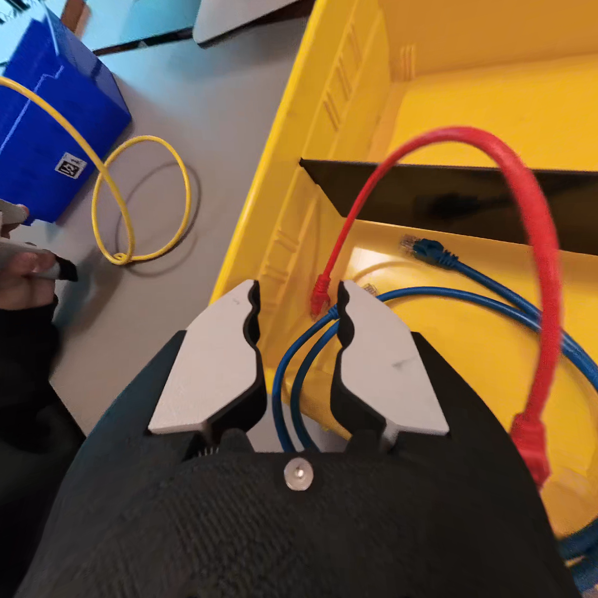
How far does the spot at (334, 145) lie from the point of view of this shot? 18.0cm.
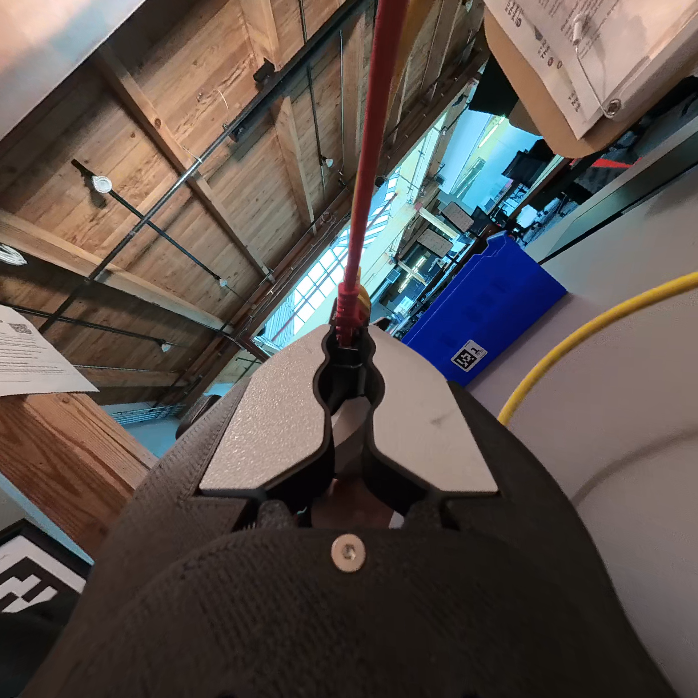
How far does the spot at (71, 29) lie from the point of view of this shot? 106.8cm.
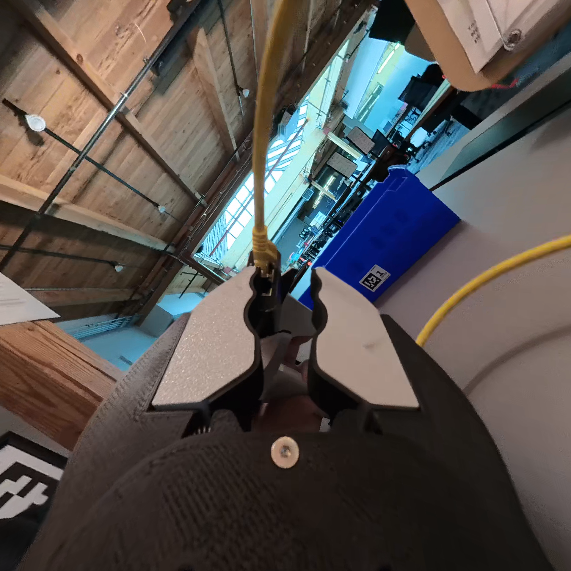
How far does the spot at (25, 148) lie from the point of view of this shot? 219.6cm.
